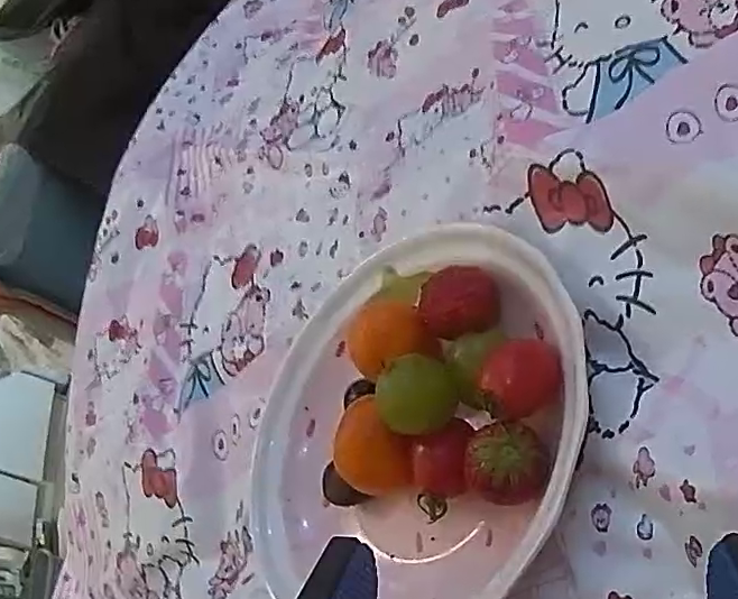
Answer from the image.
Seen from the camera, the point at (630, 146) lies at a depth of 0.262 m.
Seen from the camera, the point at (679, 347) lies at a depth of 0.226 m.
Seen from the camera, the point at (387, 147) lies at a depth of 0.419 m.
Seen from the camera, the point at (426, 210) lies at a depth of 0.356 m.
